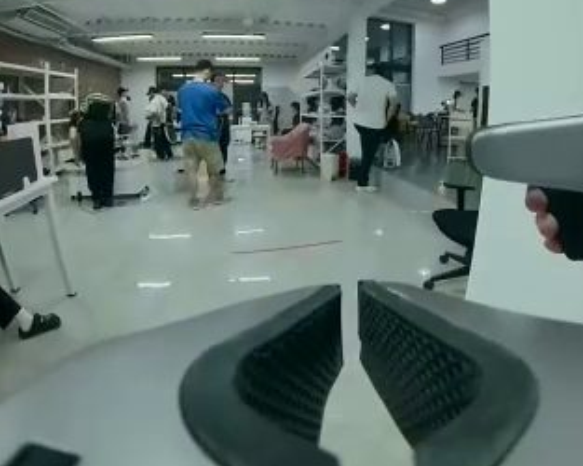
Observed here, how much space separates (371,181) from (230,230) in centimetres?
222.7

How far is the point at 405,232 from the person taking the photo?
249.6 cm

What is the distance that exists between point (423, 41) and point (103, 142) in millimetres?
5289

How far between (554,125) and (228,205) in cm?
341.3

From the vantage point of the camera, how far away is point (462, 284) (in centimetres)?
167.9

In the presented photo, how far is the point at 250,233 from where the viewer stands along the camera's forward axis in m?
2.66

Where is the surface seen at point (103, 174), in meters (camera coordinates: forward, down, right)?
(3.163, -0.575, -2.294)

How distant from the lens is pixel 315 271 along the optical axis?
2051 mm

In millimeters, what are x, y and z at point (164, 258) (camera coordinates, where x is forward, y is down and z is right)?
(2262, 227, -996)

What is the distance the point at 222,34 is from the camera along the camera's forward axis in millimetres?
4183

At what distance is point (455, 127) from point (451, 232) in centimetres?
339.9

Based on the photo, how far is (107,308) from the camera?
1.68 m

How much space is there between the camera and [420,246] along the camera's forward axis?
87.61 inches

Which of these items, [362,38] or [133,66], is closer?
[362,38]

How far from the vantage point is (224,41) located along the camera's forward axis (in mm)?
4539

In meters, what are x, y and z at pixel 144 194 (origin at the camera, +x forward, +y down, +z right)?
(3.737, -0.431, -2.010)

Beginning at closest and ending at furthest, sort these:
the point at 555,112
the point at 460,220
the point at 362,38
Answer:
1. the point at 555,112
2. the point at 460,220
3. the point at 362,38

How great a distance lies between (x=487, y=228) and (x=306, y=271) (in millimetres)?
1386

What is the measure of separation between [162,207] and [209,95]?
141.6 centimetres

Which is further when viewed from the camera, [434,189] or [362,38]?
[362,38]

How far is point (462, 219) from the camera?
1.58m

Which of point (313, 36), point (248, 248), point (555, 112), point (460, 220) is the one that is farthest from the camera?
point (313, 36)

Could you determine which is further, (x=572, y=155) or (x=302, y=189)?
(x=302, y=189)
